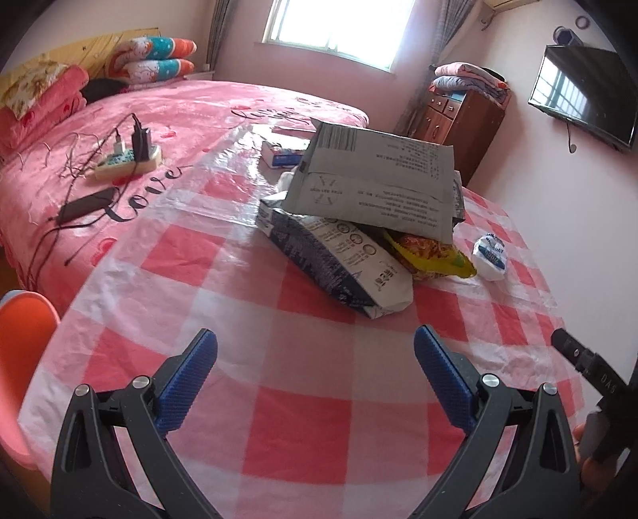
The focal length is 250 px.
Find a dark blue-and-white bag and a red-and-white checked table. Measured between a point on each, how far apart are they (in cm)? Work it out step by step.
Dark blue-and-white bag: at (335, 260), depth ~ 16.7 cm
Red-and-white checked table: at (303, 359), depth ~ 14.4 cm
Difference in the image plane ~ 6.6 cm
Depth difference = 16.7 - 14.4 = 2.3 cm
Total distance = sqrt(difference in the image plane**2 + depth difference**2) = sqrt(6.6**2 + 2.3**2) = 7.0 cm
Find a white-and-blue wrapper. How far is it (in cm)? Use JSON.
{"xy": [491, 256], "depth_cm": 25.5}
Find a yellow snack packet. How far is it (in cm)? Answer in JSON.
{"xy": [435, 256], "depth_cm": 19.1}
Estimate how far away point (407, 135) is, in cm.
214.6
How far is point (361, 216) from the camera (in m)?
0.190
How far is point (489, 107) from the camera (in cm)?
100.6
